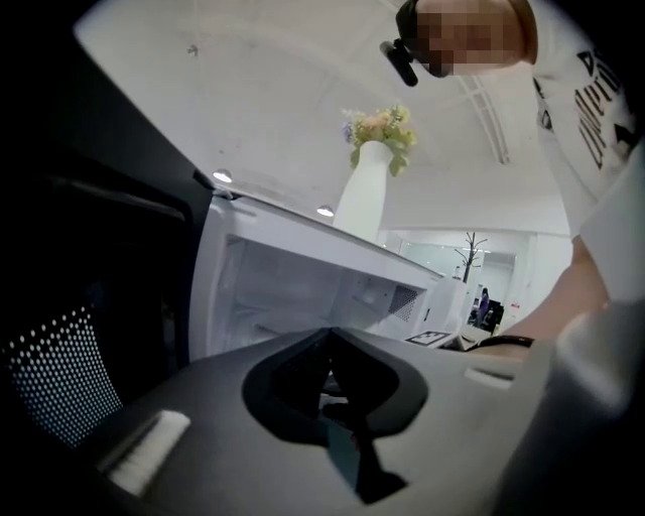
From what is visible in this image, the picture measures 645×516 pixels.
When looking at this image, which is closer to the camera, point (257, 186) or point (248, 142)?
point (248, 142)

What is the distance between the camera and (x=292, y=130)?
2.576m

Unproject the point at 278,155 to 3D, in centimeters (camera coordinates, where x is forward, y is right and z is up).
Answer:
(336.8, -121.1, 254.7)

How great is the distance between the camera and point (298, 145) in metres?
2.968

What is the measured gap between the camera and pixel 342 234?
0.137 m

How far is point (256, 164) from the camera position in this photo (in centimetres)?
378.4

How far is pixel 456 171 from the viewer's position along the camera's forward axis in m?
2.320

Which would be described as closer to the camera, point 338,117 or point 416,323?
point 416,323

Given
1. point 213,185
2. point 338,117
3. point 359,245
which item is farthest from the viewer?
point 338,117

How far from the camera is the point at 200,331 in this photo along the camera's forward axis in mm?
92

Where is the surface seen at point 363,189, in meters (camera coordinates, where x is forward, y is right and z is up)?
(0.274, 0.071, 0.126)

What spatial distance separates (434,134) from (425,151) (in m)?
0.441

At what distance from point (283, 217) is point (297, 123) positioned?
3.468m

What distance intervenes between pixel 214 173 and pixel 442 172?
5.412 metres

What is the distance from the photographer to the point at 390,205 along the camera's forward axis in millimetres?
3670

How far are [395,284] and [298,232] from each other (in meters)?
0.231

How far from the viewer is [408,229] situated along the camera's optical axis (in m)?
3.300

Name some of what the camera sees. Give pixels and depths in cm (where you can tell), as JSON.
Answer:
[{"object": "dark door panel", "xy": [91, 303]}, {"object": "vase", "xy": [365, 190], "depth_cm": 27.6}]
